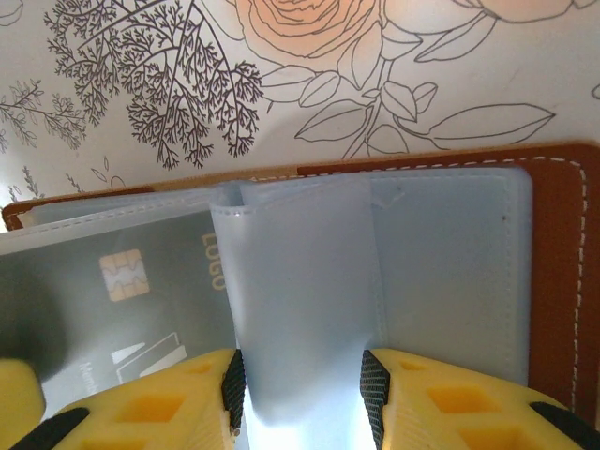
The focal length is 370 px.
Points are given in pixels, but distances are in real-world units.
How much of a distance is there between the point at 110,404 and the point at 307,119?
69 mm

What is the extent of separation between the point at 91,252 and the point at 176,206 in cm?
2.9

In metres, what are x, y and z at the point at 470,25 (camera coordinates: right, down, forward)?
(0.029, -0.035, 0.063)

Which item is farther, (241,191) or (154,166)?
(154,166)

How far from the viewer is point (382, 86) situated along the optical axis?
0.074 m

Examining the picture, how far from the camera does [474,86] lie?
66 mm

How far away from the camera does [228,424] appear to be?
0.077 m

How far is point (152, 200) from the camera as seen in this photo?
0.100 metres

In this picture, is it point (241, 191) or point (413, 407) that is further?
point (241, 191)

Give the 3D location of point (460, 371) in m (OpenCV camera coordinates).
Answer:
(0.032, 0.030, 0.074)

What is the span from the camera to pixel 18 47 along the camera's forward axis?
4.84 inches

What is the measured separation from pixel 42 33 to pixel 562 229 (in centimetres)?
15.1

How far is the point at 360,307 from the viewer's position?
0.083 metres

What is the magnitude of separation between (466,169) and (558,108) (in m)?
0.017

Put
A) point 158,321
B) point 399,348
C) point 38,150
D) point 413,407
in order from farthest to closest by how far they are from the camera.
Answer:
point 38,150 > point 158,321 > point 399,348 > point 413,407

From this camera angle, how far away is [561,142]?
0.204 feet

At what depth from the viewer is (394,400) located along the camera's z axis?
0.073m

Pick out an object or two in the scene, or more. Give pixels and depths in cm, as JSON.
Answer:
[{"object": "translucent plastic sleeve", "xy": [300, 282], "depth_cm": 7.7}, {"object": "grey chip card", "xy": [123, 292], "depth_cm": 10.4}]
